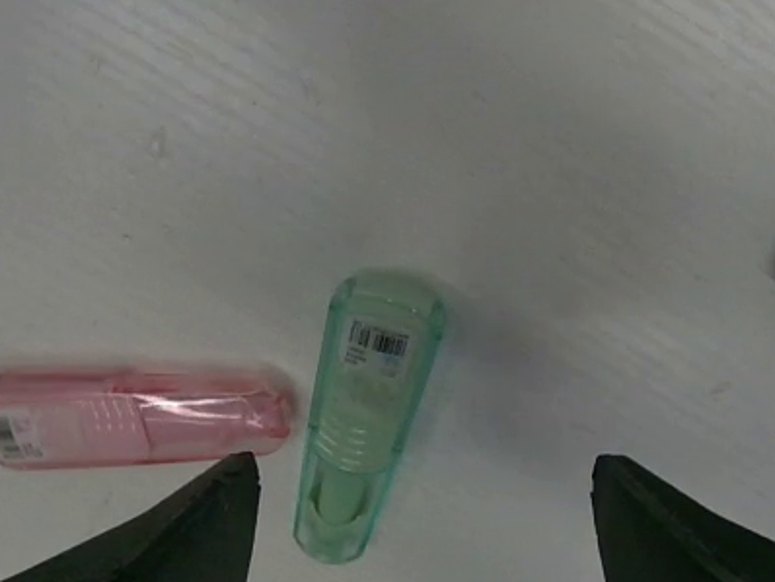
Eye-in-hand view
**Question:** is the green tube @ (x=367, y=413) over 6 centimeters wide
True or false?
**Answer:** False

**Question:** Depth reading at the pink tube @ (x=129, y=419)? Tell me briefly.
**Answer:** Approximately 19.7 centimeters.

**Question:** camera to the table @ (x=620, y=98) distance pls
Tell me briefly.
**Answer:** Around 15.7 centimeters.

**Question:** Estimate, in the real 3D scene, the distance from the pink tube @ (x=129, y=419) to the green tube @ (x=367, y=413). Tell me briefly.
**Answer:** It comes to 6.3 centimeters.

